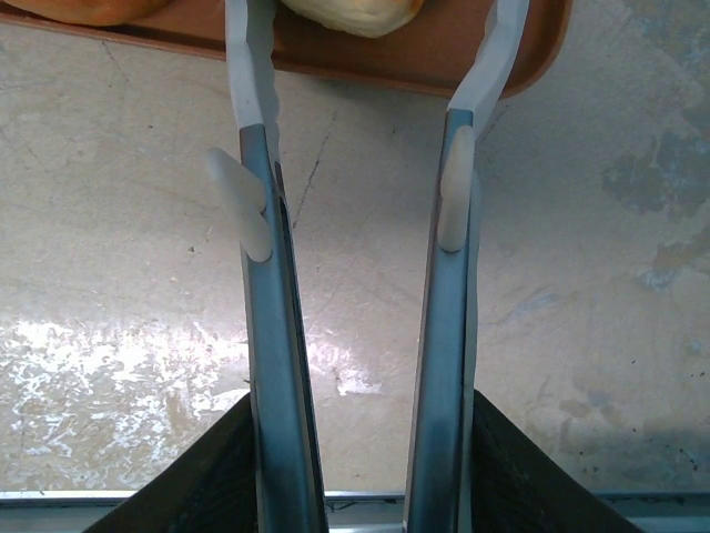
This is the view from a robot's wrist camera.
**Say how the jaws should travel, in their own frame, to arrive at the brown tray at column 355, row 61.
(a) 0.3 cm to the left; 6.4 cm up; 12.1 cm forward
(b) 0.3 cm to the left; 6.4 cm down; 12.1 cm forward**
a

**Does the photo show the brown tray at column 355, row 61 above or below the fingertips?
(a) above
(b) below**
a

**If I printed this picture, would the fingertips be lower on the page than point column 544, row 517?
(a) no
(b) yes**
a

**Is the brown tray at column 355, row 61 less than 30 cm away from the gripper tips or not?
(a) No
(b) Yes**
b

